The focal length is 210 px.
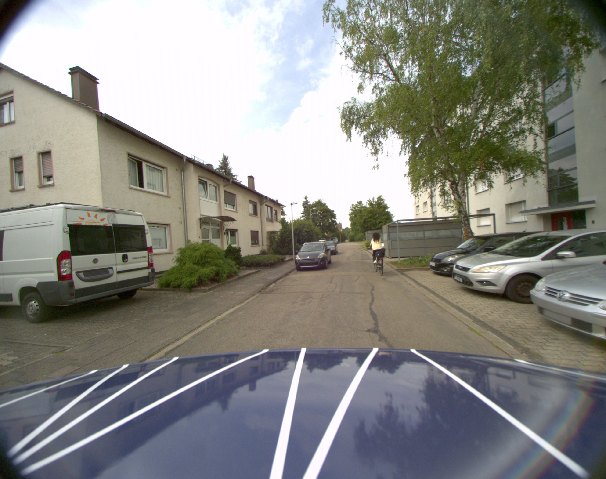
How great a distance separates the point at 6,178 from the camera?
8.42m

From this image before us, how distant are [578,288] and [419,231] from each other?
1118cm

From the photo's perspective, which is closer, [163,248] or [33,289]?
[33,289]

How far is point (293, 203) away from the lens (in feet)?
55.8

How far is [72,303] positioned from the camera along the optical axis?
14.6ft

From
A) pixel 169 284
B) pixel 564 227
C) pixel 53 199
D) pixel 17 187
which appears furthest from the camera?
pixel 564 227

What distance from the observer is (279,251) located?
697 inches

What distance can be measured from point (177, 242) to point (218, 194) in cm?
414

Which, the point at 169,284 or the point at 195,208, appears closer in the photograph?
the point at 169,284

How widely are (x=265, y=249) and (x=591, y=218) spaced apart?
20595 mm

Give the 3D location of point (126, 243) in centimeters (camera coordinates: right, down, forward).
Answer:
(-467, 4, 559)

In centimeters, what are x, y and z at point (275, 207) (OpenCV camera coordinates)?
(-346, -417, 2583)

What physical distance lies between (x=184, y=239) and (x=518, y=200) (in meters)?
20.3

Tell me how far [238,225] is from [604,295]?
1696 centimetres

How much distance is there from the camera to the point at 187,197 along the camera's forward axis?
11221mm

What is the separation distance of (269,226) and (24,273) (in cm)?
1811

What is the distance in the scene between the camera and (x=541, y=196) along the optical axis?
39.4ft

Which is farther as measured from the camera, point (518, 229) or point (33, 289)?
point (518, 229)

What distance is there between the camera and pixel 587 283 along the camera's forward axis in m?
3.15

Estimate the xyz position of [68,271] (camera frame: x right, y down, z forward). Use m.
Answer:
(-4.87, 0.62, 4.40)

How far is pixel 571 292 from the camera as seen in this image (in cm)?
305

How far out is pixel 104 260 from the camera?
4.96 metres

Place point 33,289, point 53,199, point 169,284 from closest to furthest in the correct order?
point 33,289
point 169,284
point 53,199
